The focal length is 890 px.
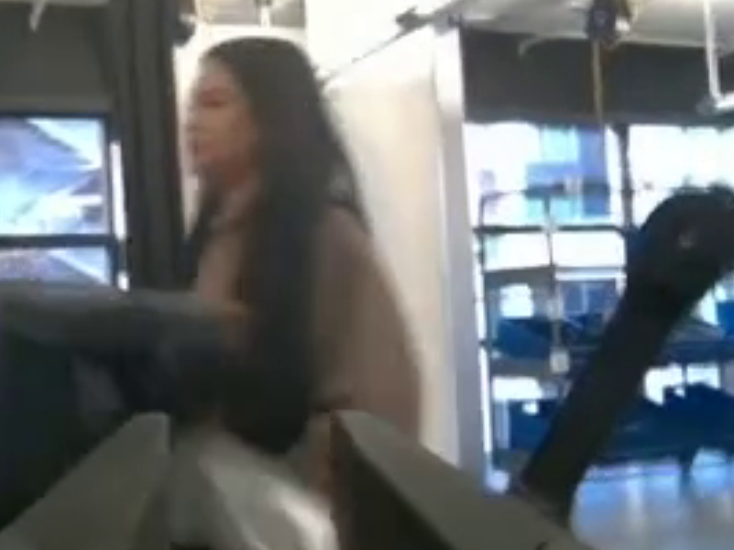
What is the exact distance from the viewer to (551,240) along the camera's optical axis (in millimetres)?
5089

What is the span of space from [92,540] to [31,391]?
0.145 meters

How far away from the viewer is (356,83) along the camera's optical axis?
14.998 ft

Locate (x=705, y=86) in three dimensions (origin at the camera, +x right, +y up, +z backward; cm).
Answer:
(190.7, 108.9, -567.4)

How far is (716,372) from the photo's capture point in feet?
17.198

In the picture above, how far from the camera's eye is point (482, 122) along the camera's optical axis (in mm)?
5034

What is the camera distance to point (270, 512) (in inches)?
6.17

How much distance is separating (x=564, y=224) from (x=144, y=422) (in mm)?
5179

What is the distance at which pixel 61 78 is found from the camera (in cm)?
436.0

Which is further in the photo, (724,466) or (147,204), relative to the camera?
(724,466)

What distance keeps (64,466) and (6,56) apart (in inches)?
179.33

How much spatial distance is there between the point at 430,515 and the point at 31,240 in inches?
174.41

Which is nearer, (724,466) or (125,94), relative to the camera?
(125,94)

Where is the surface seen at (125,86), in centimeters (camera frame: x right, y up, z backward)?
(-15.7, 12.3, -56.4)

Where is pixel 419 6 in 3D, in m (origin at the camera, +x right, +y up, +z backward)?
(0.219, 1.234, -4.261)

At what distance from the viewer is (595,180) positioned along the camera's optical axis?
5.270 m

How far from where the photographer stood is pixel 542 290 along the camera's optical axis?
198.12 inches

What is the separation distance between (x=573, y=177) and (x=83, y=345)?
5176mm

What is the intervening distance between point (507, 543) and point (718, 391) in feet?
18.047

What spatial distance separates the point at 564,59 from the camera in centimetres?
530.3
